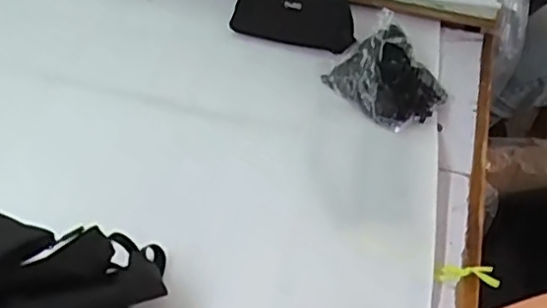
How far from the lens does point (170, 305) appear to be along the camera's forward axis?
67.4 centimetres

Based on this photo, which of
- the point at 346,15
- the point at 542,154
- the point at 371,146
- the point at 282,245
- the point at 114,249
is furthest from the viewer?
the point at 542,154

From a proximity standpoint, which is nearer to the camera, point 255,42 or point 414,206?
point 414,206

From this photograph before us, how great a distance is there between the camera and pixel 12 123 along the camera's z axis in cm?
85.2

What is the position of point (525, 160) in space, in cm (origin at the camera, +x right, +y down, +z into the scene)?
(41.5, 1.1, 104.8)

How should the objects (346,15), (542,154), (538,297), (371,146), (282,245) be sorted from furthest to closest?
(542,154) → (346,15) → (371,146) → (282,245) → (538,297)

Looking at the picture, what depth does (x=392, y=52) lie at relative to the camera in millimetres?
866

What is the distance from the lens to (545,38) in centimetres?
119.3

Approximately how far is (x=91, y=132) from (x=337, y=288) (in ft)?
1.19

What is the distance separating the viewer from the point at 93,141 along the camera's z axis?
81.4cm

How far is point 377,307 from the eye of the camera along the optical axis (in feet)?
2.25

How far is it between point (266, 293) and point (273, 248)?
5.5 cm

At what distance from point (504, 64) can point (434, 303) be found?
0.52 m

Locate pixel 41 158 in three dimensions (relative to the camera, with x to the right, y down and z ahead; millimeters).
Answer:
(-291, 6, 829)

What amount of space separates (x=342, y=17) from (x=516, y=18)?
1.005 feet

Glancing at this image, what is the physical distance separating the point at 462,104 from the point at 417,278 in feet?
0.99

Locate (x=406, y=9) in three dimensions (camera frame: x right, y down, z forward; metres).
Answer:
(0.204, -0.221, 0.983)

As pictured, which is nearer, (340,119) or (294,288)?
(294,288)

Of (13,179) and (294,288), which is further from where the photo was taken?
(13,179)

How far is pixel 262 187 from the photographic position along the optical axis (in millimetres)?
769

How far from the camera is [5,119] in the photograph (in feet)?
2.80

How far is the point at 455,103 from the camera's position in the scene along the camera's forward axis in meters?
0.89

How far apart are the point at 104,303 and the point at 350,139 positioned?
37.8 centimetres
